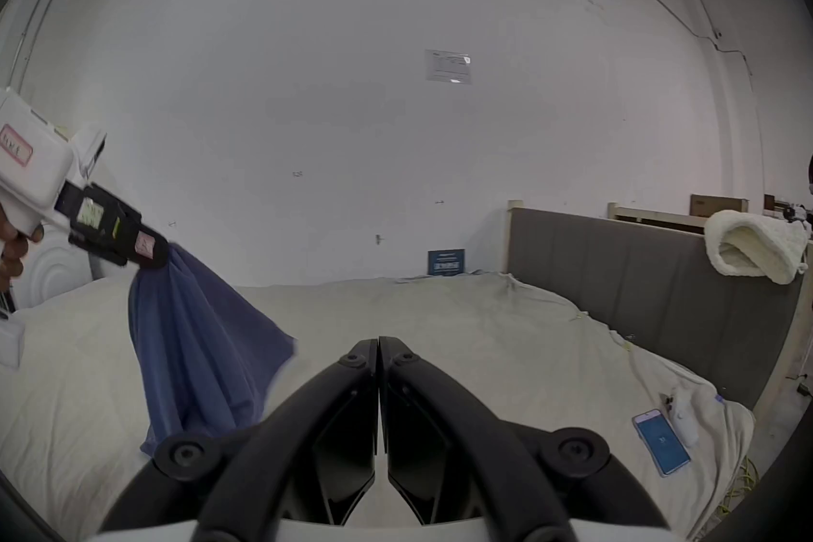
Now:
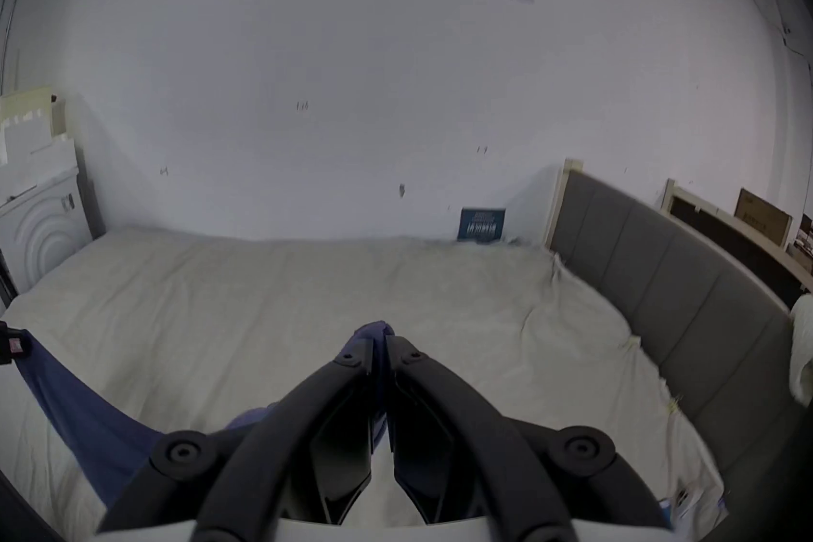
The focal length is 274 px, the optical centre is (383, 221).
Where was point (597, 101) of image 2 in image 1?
[529, 150]
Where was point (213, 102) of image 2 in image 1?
[222, 166]
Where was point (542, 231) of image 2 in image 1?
[498, 262]
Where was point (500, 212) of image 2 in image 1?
[461, 251]
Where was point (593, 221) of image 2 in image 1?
[533, 239]
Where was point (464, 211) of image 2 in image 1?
[430, 253]
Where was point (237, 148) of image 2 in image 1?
[241, 205]
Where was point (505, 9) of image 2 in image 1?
[449, 90]
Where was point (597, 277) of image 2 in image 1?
[544, 280]
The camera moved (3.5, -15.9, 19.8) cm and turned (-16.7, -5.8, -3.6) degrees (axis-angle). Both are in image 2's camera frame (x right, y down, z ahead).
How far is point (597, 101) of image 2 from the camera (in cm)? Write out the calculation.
In image 1: (529, 150)
Lens distortion: too large to triangulate
Depth ≈ 79.2 cm
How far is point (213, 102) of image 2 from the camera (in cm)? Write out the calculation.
In image 1: (222, 166)
Lens distortion: too large to triangulate
Depth ≈ 80.9 cm
